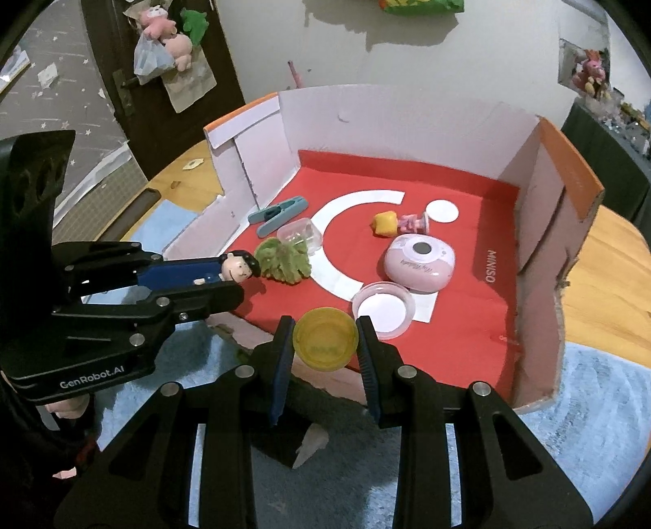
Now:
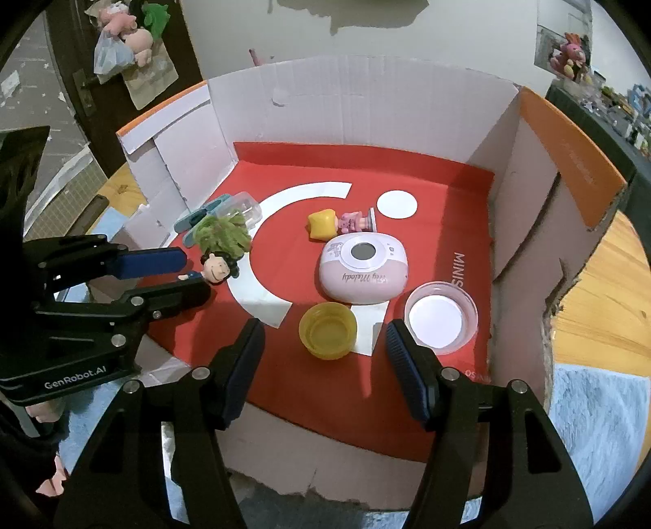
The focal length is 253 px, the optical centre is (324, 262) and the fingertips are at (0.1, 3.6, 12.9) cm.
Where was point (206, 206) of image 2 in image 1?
[279, 204]
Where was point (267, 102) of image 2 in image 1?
[332, 117]
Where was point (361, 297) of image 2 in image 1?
[420, 283]
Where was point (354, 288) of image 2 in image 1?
[415, 275]
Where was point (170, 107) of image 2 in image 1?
[247, 113]
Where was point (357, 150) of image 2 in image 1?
[408, 164]
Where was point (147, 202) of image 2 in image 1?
[224, 194]
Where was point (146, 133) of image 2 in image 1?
[228, 133]
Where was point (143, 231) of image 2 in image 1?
[219, 219]
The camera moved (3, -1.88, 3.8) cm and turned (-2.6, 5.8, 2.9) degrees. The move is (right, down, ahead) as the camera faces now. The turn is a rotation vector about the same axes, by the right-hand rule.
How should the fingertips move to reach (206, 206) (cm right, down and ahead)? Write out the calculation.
In image 1: (279, 204)
Lens distortion: too large to triangulate
Estimated depth ~ 20.7 cm
Right of the camera ~ -10.7 cm
Down from the camera ~ -5.1 cm
Offset = (right, down, depth) - fingertips = (-10.7, -5.1, 20.7) - (0.1, 3.6, 12.9) = (-10.8, -8.7, 7.8) cm
Between the fingers? no
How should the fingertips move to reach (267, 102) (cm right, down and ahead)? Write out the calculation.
In image 1: (332, 117)
Lens distortion: too large to triangulate
Estimated depth ~ 19.7 cm
Right of the camera ~ -5.3 cm
Down from the camera ~ -14.9 cm
Offset = (right, down, depth) - fingertips = (-5.3, -14.9, 19.7) - (0.1, 3.6, 12.9) = (-5.4, -18.5, 6.8) cm
Between the fingers? no
